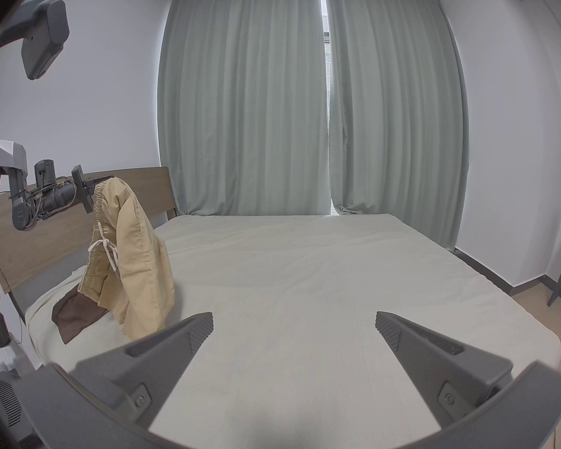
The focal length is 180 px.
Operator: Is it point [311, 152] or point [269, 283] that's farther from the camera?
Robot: point [311, 152]
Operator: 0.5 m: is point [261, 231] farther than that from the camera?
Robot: yes
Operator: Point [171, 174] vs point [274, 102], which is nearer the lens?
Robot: point [274, 102]
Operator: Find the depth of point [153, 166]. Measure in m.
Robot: around 1.36 m
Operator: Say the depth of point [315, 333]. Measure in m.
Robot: around 0.37 m
